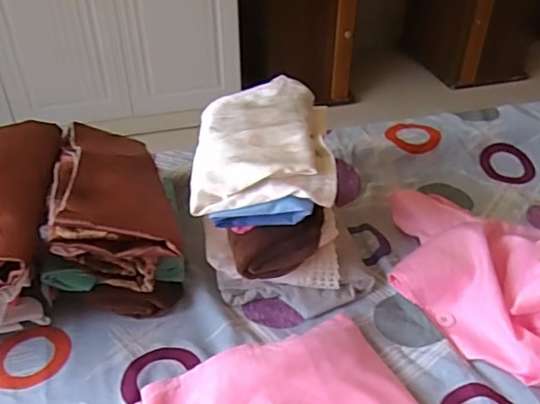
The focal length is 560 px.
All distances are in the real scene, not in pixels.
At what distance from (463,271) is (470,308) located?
0.048m

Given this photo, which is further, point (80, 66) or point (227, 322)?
point (80, 66)

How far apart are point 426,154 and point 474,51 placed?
1.081m

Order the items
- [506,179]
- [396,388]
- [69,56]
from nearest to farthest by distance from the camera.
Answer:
[396,388] < [506,179] < [69,56]

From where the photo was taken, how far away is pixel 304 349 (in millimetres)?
627

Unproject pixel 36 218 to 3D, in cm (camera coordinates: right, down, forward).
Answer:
(-26.9, 1.9, 64.2)

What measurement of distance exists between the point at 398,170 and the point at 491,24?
1.157 meters

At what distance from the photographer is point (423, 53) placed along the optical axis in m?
2.130

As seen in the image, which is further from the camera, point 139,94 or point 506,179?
point 139,94

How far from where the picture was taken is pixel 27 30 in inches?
59.38

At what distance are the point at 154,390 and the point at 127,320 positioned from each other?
0.123 meters

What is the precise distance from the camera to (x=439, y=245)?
0.754 meters

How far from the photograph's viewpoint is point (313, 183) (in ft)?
2.095

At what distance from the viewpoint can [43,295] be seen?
2.230ft

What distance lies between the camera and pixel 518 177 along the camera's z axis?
3.134 ft

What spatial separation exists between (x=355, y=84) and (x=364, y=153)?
4.633ft

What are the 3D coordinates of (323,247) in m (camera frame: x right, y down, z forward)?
(0.072, 0.061, 0.746)

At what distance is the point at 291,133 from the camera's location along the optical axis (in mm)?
670

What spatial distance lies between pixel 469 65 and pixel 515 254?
4.410 feet

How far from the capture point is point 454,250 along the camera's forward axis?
2.417 feet

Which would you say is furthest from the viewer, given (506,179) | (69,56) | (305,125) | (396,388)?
(69,56)

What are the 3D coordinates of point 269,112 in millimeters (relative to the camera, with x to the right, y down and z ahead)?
(-1, -115, 717)
